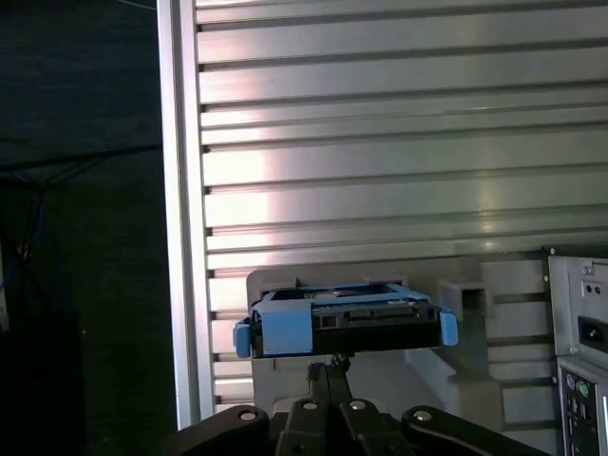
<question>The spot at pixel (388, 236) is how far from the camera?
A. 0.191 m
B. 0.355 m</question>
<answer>B.</answer>
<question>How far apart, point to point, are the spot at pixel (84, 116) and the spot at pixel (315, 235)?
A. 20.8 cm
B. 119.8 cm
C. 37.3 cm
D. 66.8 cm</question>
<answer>B.</answer>
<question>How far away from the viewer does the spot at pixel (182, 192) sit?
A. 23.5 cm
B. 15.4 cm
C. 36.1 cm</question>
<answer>C.</answer>
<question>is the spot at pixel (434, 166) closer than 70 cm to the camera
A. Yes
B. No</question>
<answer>A.</answer>
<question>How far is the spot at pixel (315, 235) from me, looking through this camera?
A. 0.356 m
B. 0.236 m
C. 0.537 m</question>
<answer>A.</answer>
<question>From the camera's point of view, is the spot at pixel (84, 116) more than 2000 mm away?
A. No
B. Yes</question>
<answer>A.</answer>
